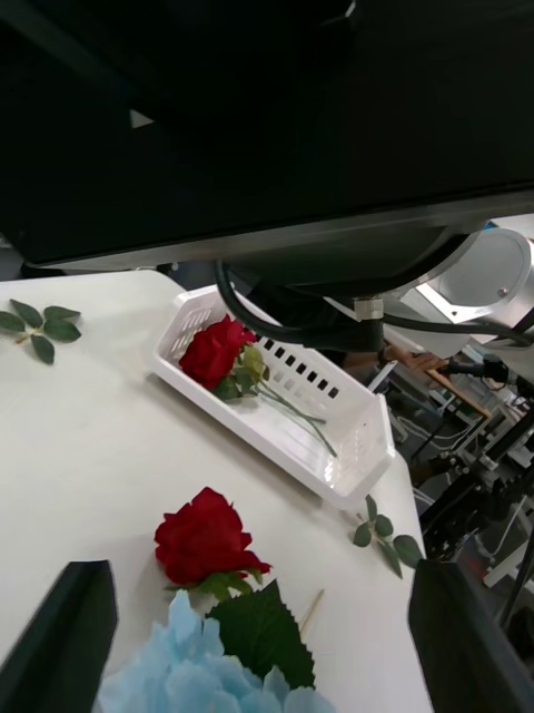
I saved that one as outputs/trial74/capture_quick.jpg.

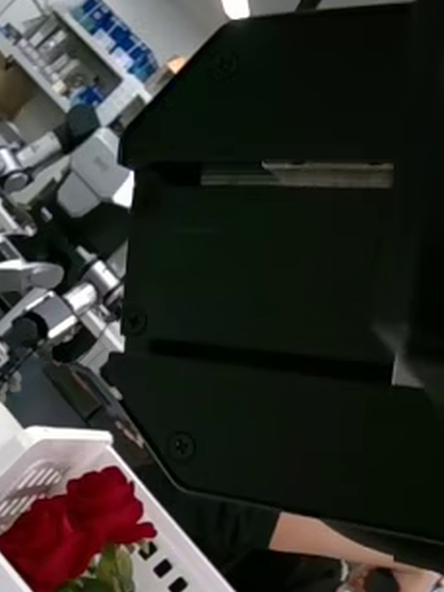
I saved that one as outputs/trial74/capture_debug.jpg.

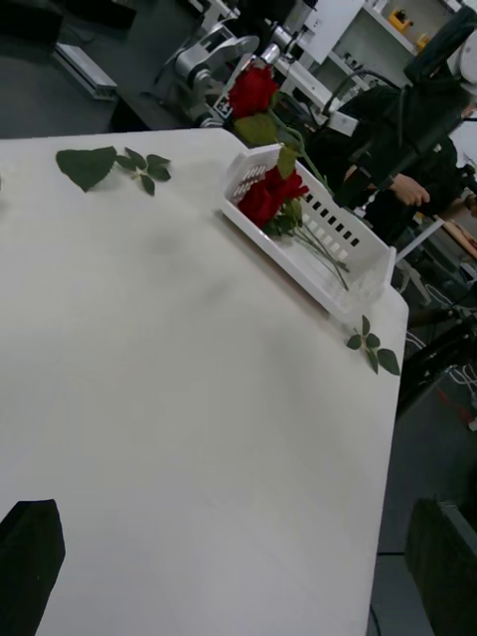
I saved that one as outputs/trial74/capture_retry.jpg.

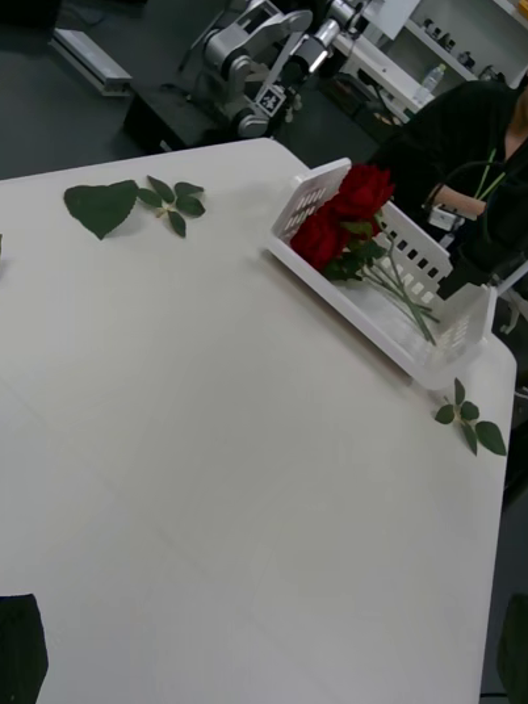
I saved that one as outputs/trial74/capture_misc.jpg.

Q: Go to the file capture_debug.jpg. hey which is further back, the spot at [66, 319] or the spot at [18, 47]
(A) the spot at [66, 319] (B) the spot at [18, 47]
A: (B) the spot at [18, 47]
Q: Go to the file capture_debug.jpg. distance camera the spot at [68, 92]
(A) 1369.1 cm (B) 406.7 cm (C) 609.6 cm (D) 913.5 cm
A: (C) 609.6 cm
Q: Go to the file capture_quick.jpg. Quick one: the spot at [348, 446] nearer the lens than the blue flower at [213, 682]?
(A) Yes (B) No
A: (B) No
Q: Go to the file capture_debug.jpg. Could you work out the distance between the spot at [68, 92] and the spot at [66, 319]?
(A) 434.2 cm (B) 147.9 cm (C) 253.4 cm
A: (A) 434.2 cm
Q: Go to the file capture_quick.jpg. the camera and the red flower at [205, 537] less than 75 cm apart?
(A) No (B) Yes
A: (B) Yes
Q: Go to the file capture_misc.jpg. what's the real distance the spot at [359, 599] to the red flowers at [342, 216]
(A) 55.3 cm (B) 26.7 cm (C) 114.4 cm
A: (A) 55.3 cm
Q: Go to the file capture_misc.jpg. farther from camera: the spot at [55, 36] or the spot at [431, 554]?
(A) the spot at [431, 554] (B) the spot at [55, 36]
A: (B) the spot at [55, 36]
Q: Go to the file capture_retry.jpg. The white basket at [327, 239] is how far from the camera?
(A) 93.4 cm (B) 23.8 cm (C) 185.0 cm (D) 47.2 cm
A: (A) 93.4 cm
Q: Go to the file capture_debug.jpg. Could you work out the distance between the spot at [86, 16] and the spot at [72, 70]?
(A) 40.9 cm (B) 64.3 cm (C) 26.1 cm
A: (A) 40.9 cm
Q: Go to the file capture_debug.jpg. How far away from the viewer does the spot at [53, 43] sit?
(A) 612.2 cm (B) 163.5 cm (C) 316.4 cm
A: (A) 612.2 cm
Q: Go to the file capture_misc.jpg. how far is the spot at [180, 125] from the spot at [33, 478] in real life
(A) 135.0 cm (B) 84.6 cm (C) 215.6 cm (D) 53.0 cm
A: (C) 215.6 cm
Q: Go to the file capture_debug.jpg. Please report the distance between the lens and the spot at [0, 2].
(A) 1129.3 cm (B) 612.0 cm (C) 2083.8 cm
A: (B) 612.0 cm
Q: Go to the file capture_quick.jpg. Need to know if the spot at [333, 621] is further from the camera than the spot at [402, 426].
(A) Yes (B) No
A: (B) No
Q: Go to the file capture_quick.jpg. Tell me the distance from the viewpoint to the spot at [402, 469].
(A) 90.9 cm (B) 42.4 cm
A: (A) 90.9 cm
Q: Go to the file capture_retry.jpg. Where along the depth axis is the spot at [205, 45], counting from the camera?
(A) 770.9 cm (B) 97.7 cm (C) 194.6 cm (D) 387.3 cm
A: (C) 194.6 cm
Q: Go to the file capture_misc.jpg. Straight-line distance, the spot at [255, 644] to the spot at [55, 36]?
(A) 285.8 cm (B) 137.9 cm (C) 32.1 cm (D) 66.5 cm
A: (A) 285.8 cm
